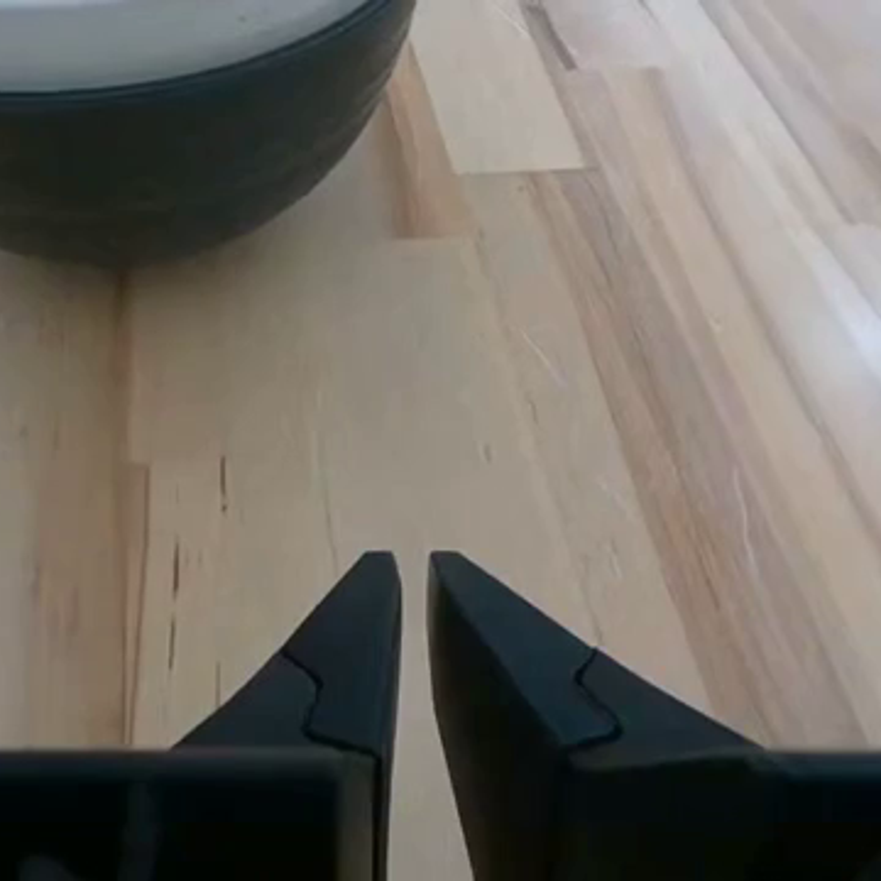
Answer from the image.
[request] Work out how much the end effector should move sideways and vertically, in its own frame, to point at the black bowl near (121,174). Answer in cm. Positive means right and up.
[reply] (-5.4, 5.1)
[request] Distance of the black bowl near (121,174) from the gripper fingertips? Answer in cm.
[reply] 9.7
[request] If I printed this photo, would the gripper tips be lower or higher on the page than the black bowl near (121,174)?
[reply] lower
